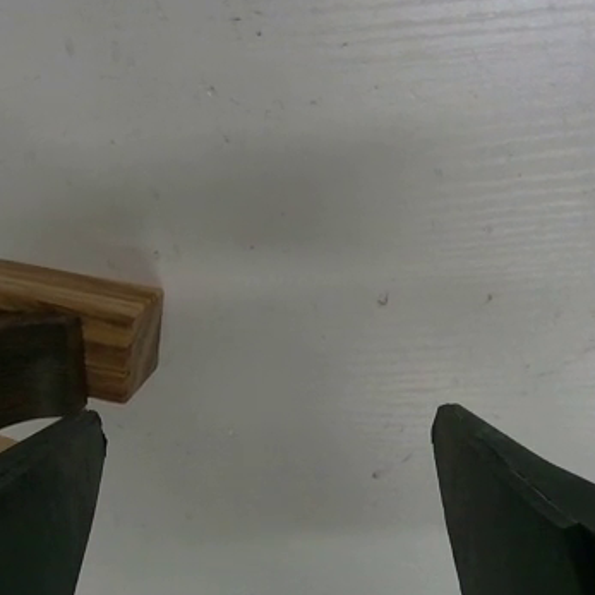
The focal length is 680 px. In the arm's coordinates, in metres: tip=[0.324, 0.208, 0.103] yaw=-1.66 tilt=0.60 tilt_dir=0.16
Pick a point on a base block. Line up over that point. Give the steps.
Base block: at (57, 326)
Spot straight below the gripper: (314, 326)
Offset right in the image ≈ -0.068 m
Offset up in the image ≈ 0.009 m
Image right, in the arm's axes = (cos(yaw), sin(yaw)) = (cos(-1.66), sin(-1.66)) = (-0.089, -0.996)
Image up, in the arm's axes = (-sin(yaw), cos(yaw)) = (0.996, -0.089)
Move = offset right · image right + offset up · image up = -0.068 · (-0.089, -0.996) + 0.009 · (0.996, -0.089) = (0.015, 0.067) m
Target = tip + move = (0.324, 0.208) + (0.015, 0.067) = (0.339, 0.275) m
Distance to move = √(0.015² + 0.067²) = 0.069 m
Already lined up (within 0.02 m)? 0.069 ≥ 0.02, so no
